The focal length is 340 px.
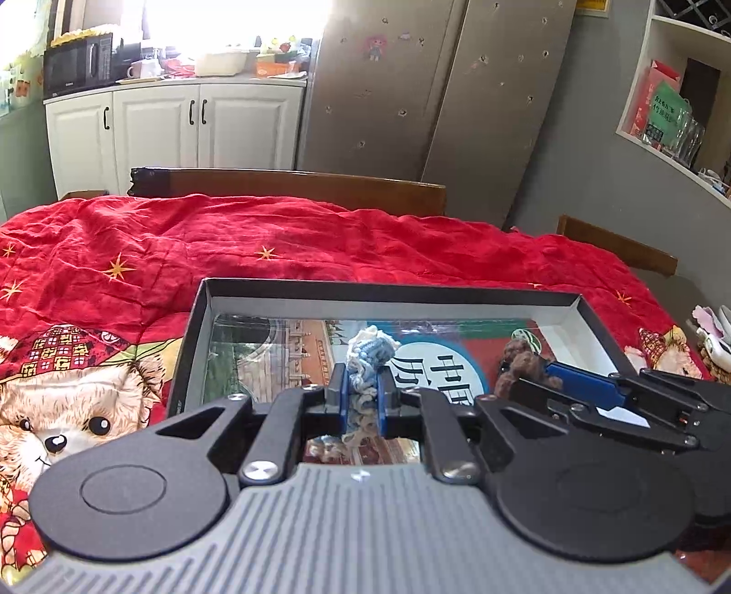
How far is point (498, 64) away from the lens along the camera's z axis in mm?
951

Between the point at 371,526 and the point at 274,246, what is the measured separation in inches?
10.64

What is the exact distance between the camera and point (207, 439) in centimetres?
6.6

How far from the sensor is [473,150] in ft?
3.825

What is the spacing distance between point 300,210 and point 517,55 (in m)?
1.165

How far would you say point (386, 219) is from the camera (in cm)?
36.2

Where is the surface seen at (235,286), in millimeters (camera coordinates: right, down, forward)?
(-80, -2, 206)

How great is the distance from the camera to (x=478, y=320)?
0.260 m

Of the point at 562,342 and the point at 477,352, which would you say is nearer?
the point at 477,352

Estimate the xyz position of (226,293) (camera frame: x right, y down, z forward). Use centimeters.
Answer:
(-8.6, 0.2, 20.6)

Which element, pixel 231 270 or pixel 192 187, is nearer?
pixel 231 270

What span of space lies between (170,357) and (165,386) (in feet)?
0.073

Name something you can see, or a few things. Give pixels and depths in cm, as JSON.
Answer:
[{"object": "blue-and-white crocheted toy", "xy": [370, 354], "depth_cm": 14.4}]

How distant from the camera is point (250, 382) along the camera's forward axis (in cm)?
18.6

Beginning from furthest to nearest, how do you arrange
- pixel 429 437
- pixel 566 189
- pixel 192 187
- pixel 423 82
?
pixel 566 189 > pixel 423 82 > pixel 192 187 > pixel 429 437

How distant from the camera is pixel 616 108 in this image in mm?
820

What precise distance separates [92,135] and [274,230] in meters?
1.581

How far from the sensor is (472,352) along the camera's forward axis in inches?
9.35
